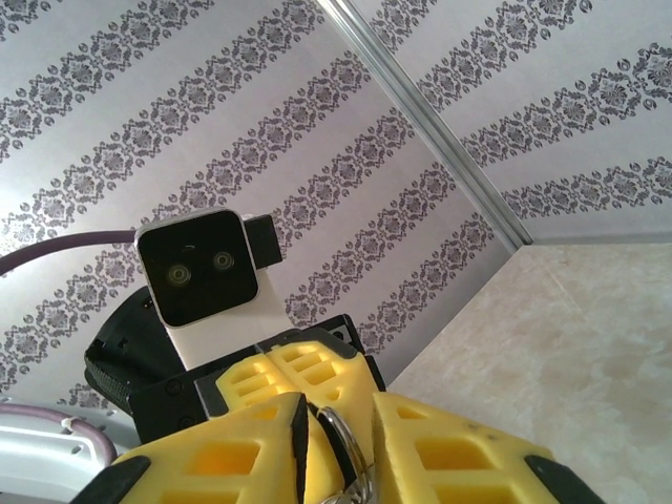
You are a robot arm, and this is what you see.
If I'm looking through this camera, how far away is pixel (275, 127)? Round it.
0.75 m
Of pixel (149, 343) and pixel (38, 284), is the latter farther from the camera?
yes
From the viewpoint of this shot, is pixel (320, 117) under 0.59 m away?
no
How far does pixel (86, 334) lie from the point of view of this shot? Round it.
0.68 m
